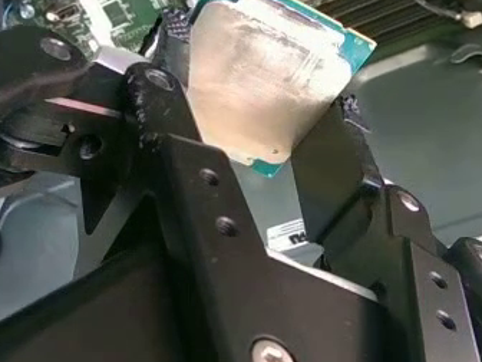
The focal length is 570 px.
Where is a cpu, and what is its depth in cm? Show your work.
Position in the image: (268, 72)
Opposite edges: (189, 40), (323, 110)
Span in the image = √((323 - 189)² + (110 - 40)²) = 151 px
Real span ≈ 4.0 cm
Depth = focal length · real span / span in the image = 570 · 4.0 / 151 = 15.1 cm
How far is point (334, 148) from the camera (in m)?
0.14
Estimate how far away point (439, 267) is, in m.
0.10
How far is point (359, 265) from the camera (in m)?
0.11
